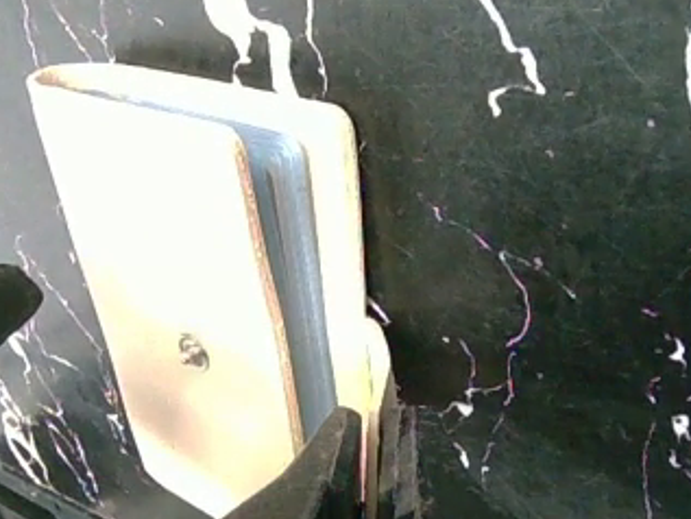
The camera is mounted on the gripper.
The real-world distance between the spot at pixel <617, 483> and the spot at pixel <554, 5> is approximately 0.08 m.
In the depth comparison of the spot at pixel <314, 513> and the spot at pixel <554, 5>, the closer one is the spot at pixel <314, 513>.
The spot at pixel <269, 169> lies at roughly 0.15 m from the camera.
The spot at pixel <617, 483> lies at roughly 0.14 m from the camera.
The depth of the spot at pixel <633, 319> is 0.13 m.
